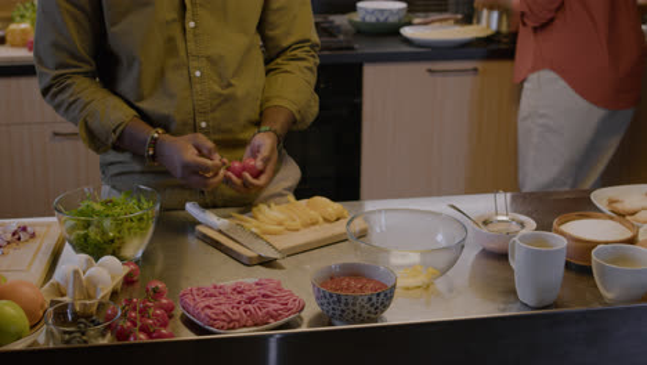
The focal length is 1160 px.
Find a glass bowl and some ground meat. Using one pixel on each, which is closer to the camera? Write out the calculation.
Glass bowl: pixel (407, 238), depth ≈ 217.2 cm
Ground meat: pixel (241, 303), depth ≈ 191.3 cm
Depths: 191.3 < 217.2
Closer to the camera: ground meat
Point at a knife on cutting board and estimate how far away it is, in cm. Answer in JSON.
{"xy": [235, 231], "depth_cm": 221.8}
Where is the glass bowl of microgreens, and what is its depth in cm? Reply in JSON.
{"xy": [108, 220], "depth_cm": 205.6}
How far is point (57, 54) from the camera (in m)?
2.37
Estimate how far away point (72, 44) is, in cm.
236.6
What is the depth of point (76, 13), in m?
2.35
